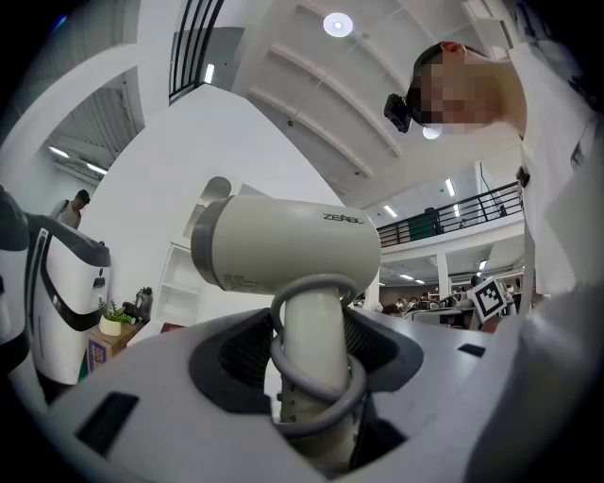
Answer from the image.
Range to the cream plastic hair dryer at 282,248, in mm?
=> ~72 mm
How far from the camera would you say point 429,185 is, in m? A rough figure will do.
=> ~3.81 m
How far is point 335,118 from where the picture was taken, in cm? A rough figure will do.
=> ~365 cm
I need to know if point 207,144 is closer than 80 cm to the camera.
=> no
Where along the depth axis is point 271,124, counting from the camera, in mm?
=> ~1817 mm
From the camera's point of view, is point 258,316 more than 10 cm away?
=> no
